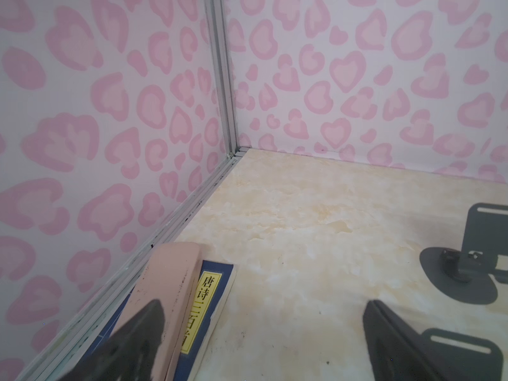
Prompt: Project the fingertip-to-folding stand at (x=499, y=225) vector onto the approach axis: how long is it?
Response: 132 millimetres along the approach axis.

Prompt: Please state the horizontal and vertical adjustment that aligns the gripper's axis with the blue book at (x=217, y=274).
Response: You'd move 60 millimetres left and 141 millimetres down.

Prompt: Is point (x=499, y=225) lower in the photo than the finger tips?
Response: No.

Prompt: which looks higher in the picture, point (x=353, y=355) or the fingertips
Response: In the picture, the fingertips appear higher than point (x=353, y=355).

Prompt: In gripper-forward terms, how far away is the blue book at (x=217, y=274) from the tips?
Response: About 154 millimetres, forward only.

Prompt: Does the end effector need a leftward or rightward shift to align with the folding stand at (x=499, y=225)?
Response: Right!

